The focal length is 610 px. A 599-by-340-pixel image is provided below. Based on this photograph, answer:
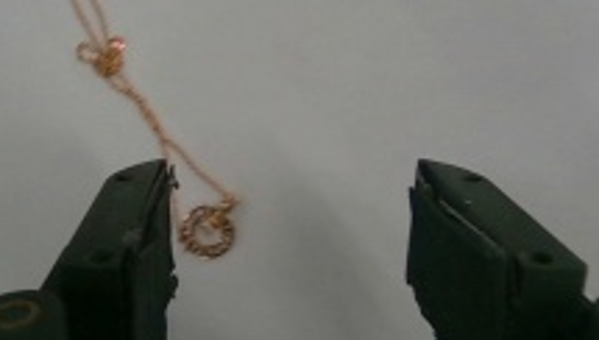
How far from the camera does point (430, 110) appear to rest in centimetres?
15.4

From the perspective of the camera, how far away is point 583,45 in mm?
159

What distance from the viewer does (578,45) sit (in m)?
0.159

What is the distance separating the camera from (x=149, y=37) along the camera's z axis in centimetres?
15.1

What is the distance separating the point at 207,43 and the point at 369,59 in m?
0.041

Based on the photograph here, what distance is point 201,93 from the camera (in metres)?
0.150

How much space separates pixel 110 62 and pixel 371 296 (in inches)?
3.42

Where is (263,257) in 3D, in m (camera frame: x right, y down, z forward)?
(-0.009, 0.021, 0.146)

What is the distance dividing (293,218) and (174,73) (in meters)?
0.047

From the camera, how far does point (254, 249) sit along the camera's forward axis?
0.146 m

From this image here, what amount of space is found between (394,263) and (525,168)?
0.040m

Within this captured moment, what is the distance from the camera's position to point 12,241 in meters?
0.142

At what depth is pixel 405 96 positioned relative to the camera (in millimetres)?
154

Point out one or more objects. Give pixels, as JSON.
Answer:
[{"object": "thin rose-gold necklace", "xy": [118, 51]}]

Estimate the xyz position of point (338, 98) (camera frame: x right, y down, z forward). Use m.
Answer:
(0.009, -0.018, 0.153)
